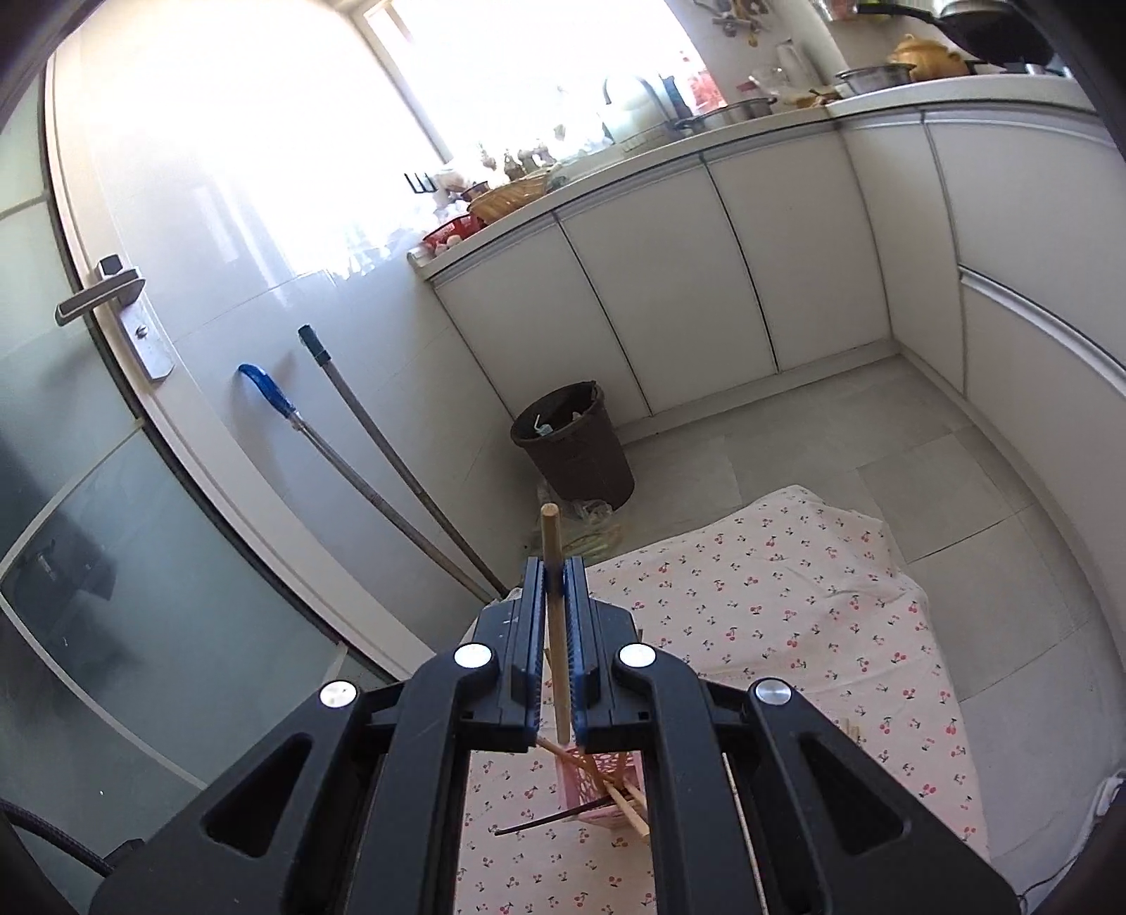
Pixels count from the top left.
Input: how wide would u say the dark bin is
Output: around 21.6 cm
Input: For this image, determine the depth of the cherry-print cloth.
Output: around 45.0 cm
